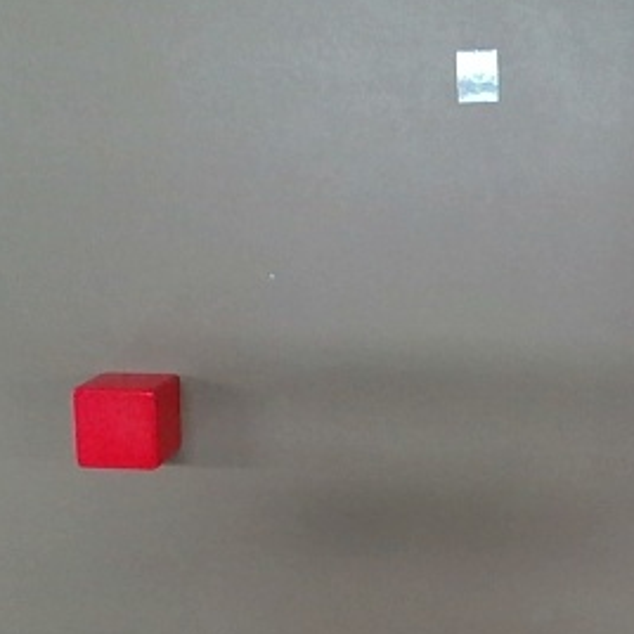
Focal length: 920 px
Does the red cube near (128, 419) need to be pushed right or left to be horizontally centred in the photo?
Right

Is the red cube near (128, 419) narrow enough to fit in a gripper that opens to 2.6 cm? Yes or no?
No

